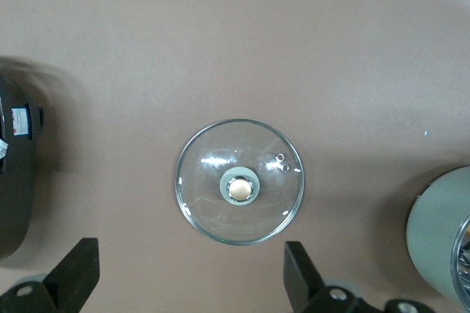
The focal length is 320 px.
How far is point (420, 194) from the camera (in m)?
0.569
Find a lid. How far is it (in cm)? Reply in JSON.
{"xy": [239, 180], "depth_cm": 53.8}
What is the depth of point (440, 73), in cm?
56.2
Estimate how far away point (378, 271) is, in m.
0.595
